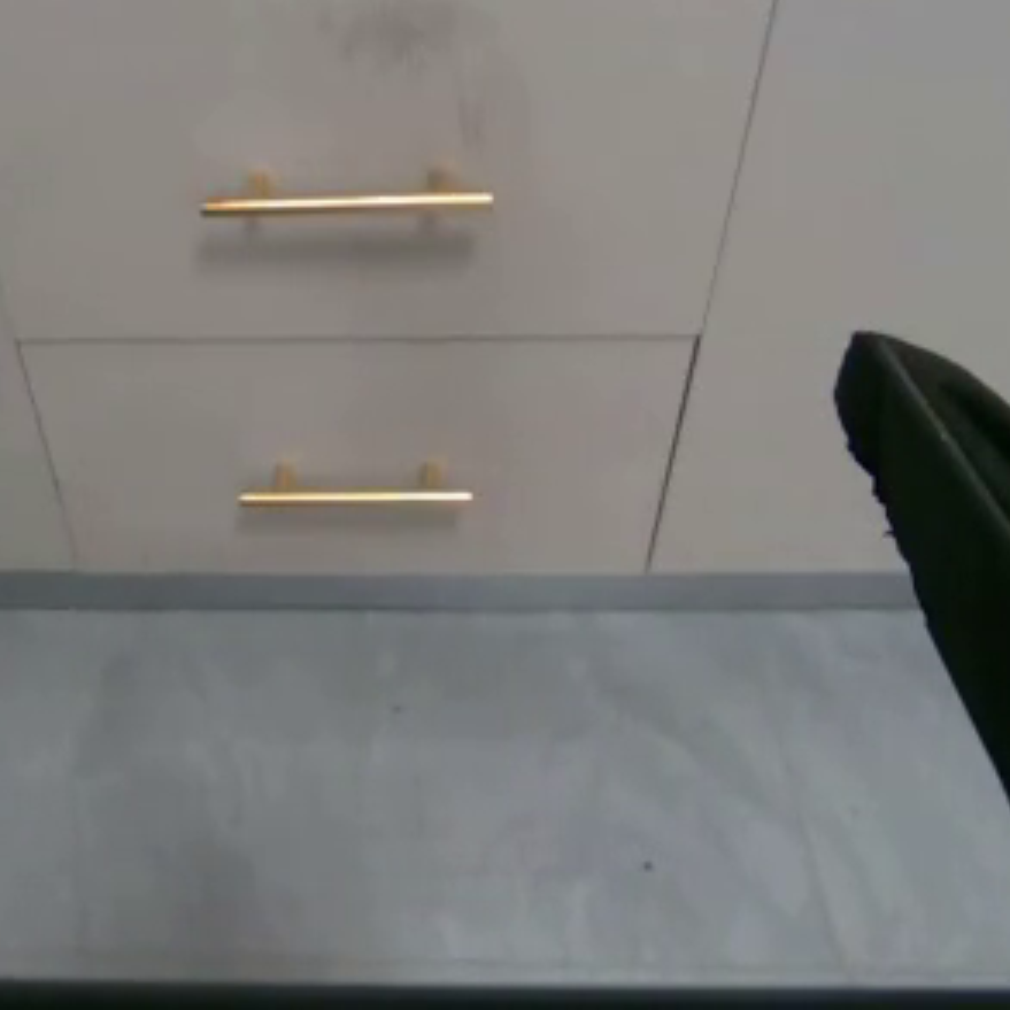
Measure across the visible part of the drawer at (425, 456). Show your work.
True size ~ 42.0 cm
Edge pixels: (53, 456), (667, 456)
Size in the image = 667 - 53 = 614 px
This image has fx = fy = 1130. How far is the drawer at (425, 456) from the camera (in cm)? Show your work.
Depth = focal length * true size / size in the image = 1130 * 42.0 / 614 = 77.3 cm
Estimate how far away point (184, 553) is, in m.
0.858
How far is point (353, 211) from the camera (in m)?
0.616
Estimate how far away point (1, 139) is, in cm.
60.2
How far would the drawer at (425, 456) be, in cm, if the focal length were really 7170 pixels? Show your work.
Depth = focal length * true size / size in the image = 7170 * 42.0 / 614 = 490.5 cm
